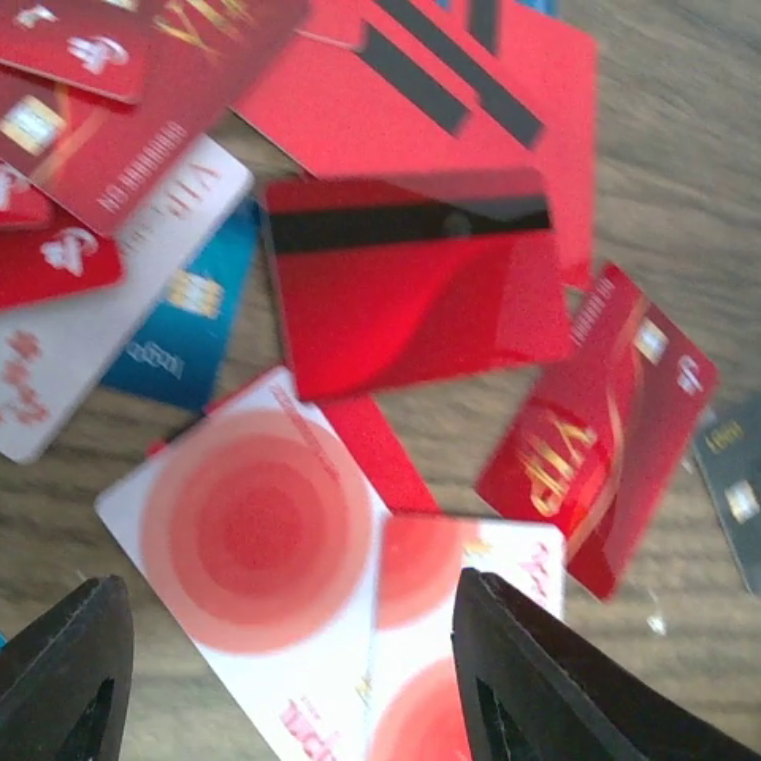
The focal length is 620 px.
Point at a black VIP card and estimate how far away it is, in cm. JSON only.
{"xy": [744, 451], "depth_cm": 19.3}
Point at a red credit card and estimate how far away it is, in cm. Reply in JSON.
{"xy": [585, 460], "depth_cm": 17.4}
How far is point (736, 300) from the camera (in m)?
0.202
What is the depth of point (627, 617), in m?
0.172
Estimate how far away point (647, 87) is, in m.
0.202
